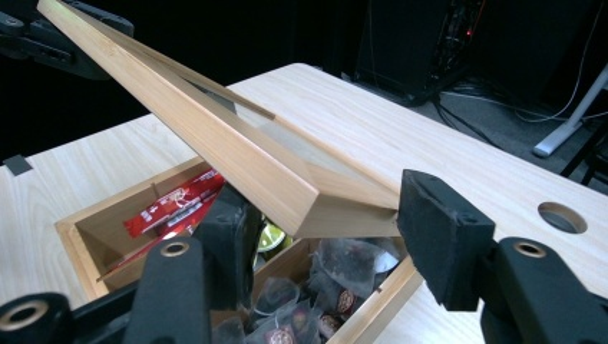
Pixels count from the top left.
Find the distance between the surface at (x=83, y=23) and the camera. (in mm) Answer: 156
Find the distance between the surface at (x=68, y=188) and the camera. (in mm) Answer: 387
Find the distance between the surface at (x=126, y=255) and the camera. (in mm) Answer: 302
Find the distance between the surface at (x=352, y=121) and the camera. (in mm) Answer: 522
